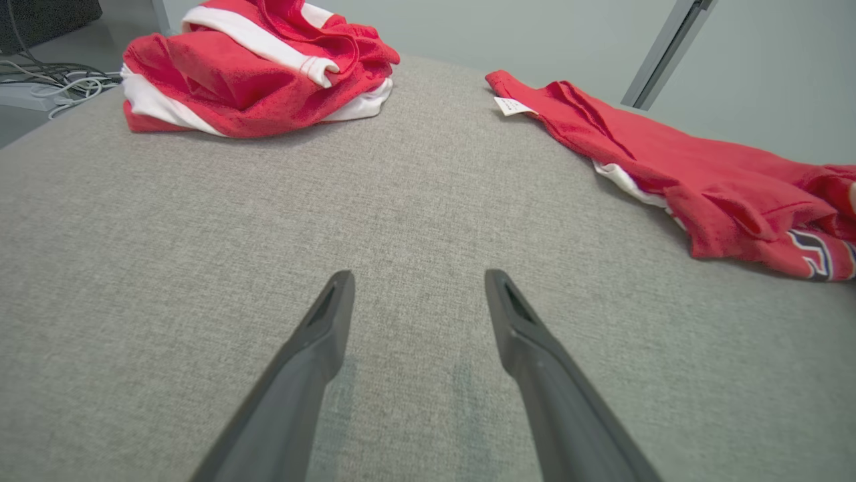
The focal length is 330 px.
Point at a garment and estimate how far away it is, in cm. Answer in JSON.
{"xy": [269, 69], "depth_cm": 17.7}
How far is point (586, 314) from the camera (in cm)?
15.7
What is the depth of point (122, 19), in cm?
119.8
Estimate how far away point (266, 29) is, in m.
0.21
